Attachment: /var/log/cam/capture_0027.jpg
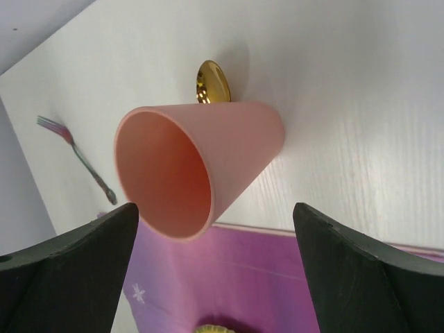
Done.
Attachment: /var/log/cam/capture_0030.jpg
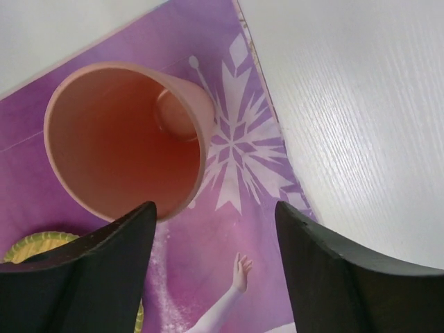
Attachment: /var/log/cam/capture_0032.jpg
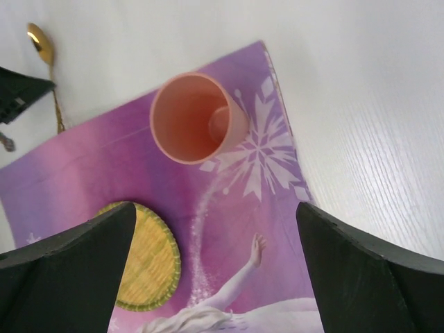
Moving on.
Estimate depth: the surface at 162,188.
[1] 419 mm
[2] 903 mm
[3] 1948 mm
1
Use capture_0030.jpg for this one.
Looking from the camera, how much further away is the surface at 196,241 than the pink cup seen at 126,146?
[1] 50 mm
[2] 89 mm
2
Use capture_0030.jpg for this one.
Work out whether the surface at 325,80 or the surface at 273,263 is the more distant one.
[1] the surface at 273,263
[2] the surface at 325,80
1
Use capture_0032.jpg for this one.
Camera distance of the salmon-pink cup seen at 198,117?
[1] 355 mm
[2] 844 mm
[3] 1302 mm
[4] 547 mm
1
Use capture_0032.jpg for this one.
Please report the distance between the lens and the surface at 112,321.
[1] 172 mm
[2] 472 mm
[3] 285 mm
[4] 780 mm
2
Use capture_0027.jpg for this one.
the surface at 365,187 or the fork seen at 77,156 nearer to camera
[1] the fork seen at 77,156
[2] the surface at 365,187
2
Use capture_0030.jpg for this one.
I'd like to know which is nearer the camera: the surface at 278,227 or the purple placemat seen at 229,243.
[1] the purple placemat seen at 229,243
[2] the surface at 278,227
2
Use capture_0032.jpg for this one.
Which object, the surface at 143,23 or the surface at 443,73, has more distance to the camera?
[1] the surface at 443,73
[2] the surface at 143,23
2
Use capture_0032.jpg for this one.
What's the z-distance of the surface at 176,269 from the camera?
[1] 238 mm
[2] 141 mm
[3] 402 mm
3
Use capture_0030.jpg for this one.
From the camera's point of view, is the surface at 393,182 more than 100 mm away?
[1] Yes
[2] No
1
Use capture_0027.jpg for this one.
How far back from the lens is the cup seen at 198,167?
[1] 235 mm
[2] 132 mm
1
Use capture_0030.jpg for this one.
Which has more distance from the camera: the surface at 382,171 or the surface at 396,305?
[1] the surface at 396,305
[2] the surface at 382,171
2
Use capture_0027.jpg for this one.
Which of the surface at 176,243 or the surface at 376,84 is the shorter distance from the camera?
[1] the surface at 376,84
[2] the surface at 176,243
1
